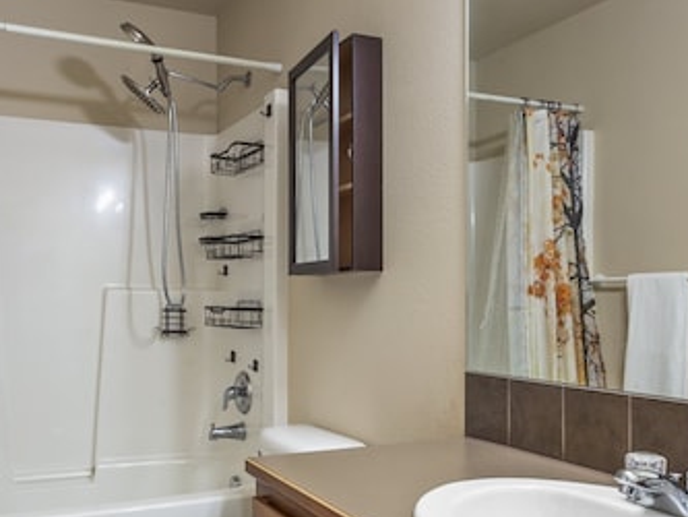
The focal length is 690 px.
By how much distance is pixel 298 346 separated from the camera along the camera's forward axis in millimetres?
2456

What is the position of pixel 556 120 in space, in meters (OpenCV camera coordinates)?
(0.42, -0.27, 1.45)

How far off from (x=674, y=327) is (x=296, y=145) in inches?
56.7

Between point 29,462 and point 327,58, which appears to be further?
point 29,462

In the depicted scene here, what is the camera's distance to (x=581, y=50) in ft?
4.62

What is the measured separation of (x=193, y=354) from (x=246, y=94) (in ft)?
3.88

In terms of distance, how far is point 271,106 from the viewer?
255 centimetres

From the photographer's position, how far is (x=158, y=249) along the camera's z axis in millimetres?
3173

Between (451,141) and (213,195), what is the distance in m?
1.76

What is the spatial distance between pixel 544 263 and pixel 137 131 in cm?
226

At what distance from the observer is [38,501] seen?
8.97 ft

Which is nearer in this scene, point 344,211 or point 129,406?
point 344,211

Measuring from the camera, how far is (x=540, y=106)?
1490 millimetres

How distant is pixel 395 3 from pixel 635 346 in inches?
45.9

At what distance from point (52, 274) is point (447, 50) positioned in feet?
6.57

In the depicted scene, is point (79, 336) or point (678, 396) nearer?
point (678, 396)

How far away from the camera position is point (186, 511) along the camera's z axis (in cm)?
233

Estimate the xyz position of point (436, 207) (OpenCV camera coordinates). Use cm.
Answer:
(23, -12, 177)

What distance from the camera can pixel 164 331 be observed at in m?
3.09

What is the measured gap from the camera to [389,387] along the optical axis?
6.33ft

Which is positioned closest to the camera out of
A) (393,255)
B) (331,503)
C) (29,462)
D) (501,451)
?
(331,503)

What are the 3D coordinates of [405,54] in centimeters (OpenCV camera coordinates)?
(16, -54, 191)

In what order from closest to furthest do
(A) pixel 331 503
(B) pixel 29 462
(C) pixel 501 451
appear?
(A) pixel 331 503
(C) pixel 501 451
(B) pixel 29 462
